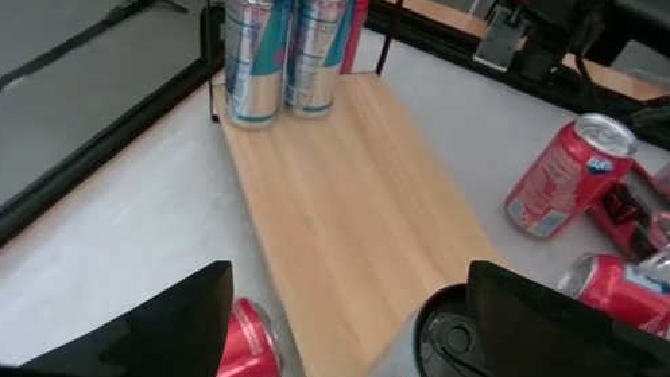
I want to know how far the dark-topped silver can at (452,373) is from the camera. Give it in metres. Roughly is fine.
0.14 m.
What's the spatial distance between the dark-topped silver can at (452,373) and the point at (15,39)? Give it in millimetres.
2341 mm.
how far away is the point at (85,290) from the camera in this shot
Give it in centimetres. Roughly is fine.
33 cm.
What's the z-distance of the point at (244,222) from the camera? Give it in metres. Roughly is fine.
0.41 m.
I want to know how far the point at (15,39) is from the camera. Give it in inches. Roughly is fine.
72 in.
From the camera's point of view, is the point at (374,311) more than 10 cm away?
Yes.
